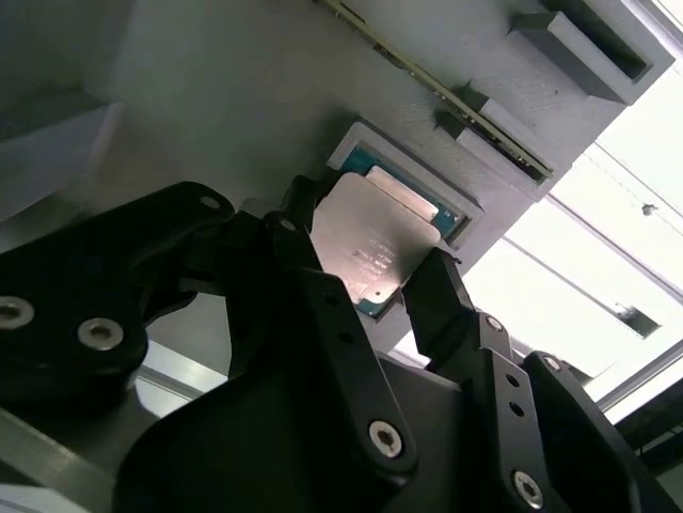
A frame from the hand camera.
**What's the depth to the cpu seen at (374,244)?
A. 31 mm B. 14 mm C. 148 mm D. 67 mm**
C.

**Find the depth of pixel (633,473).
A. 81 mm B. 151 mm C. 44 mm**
A.

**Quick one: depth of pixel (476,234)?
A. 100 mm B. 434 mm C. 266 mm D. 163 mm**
D.

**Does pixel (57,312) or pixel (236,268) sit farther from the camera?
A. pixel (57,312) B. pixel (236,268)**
B.

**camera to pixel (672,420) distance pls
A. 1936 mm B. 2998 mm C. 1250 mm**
C.

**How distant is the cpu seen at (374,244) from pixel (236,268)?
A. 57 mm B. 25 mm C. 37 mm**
A.

